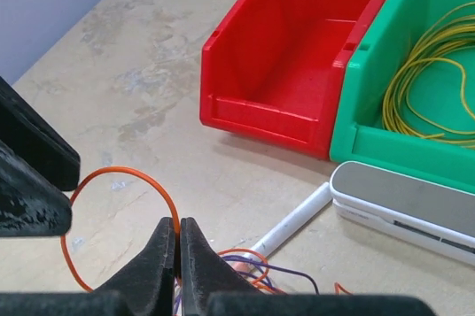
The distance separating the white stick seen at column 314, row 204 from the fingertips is 0.167 metres.
